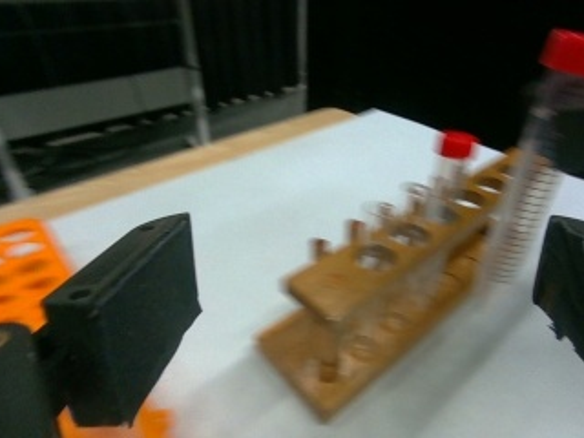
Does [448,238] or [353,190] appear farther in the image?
[353,190]

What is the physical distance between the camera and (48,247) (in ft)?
0.913

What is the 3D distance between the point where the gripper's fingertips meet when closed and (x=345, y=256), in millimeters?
92

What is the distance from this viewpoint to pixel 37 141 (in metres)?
1.958

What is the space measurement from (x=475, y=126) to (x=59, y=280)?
1.039 meters

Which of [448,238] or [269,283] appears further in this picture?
[269,283]

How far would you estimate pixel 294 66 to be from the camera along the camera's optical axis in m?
2.643

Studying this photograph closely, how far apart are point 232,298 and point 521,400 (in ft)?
0.659

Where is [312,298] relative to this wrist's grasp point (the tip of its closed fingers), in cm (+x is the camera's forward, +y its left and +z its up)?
(6.8, 1.0, -2.8)

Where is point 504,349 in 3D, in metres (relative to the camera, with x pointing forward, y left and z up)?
(0.251, -0.142, -0.087)

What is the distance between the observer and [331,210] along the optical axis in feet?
1.291

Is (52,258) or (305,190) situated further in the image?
(305,190)

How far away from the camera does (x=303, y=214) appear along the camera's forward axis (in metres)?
0.389

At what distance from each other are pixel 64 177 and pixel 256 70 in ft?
4.159

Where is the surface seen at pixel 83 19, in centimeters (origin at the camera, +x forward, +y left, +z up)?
(174.9, 87.4, 84.2)

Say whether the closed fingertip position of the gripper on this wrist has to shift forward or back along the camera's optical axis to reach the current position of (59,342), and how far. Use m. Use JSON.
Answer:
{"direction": "back", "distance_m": 0.045}

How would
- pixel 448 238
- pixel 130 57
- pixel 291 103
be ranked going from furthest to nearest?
pixel 291 103 > pixel 130 57 > pixel 448 238

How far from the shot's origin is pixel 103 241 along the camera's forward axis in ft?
1.187

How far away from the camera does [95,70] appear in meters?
1.859

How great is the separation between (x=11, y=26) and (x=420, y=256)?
1.946 metres

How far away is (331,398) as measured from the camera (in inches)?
8.42

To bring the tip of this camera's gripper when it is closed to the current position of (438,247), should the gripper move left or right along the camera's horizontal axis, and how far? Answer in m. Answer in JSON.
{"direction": "right", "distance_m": 0.060}

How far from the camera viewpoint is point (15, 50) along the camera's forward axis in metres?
1.632

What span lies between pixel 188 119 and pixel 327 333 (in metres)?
2.249

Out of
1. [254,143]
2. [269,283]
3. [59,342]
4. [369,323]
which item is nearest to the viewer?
[59,342]

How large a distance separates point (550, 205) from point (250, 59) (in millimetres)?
2287

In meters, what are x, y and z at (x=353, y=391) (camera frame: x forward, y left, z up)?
(0.220, -0.035, -0.097)
